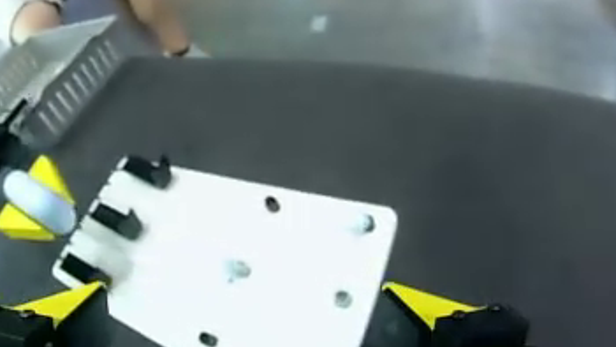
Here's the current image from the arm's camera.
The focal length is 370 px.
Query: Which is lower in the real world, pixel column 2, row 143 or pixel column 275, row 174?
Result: It's pixel column 275, row 174.
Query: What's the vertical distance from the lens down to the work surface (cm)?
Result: The camera is at 26 centimetres.
